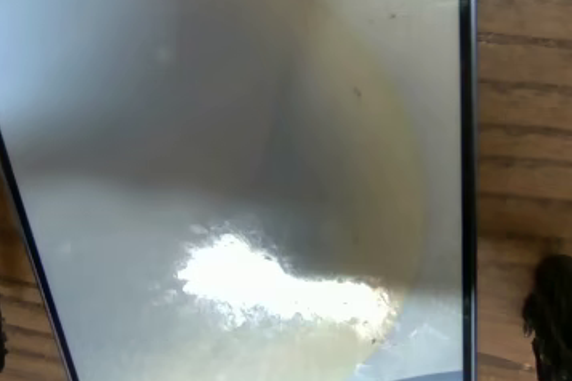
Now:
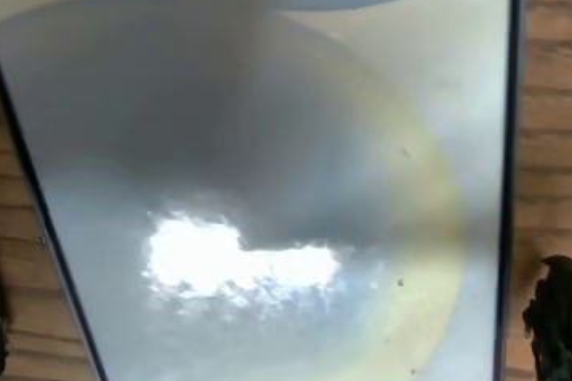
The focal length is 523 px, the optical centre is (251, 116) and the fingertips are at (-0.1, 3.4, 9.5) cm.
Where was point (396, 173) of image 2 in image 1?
[348, 116]
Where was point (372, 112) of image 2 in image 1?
[322, 49]
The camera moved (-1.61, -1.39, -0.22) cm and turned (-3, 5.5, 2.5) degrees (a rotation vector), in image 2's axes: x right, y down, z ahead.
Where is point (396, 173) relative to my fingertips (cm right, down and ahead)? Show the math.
In image 1: (348, 116)
Lens distortion: small
With the camera's turn undone = (348, 116) rotated by (3, -5.5, -2.5) degrees = (296, 86)
Disparity in x = 296 - 396 = -100 px
Pixels from centre = 296 - 251 = 45 px
Depth = (focal length * move right - pixels from centre * move ahead) / disparity = (523 * (-1.61) - 45 * (-0.22)) / (-100) = (-842.03 - (-9.9)) / (-100) = -832.13 / (-100) = 8.3 cm
Right of the camera = (x - centre x) * depth / focal length = (396 - 251) * 8.3 / 523 = 2.3 cm
Down from the camera = (y - centre y) * depth / focal length = (173 - 116) * 8.3 / 523 = 0.9 cm
Offset = (right, down, depth) - fingertips = (2.3, 0.9, 8.3) - (-0.1, 3.4, 9.5) = (2.4, -2.5, -1.2) cm
If I closed now, would that point be between the fingertips? no
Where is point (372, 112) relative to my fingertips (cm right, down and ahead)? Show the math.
In image 1: (322, 49)
Lens distortion: small
With the camera's turn undone = (322, 49) rotated by (3, -5.5, -2.5) degrees = (268, 20)
Disparity in x = 268 - 372 = -104 px
Pixels from centre = 268 - 251 = 17 px
Depth = (focal length * move right - pixels from centre * move ahead) / disparity = (523 * (-1.61) - 17 * (-0.22)) / (-104) = (-842.03 - (-3.74)) / (-104) = -838.29 / (-104) = 8.1 cm
Right of the camera = (x - centre x) * depth / focal length = (372 - 251) * 8.1 / 523 = 1.9 cm
Down from the camera = (y - centre y) * depth / focal length = (112 - 116) * 8.1 / 523 = -0.1 cm
Offset = (right, down, depth) - fingertips = (1.9, -0.1, 8.1) - (-0.1, 3.4, 9.5) = (2.0, -3.5, -1.4) cm
If I closed now, would that point be between the fingertips? no
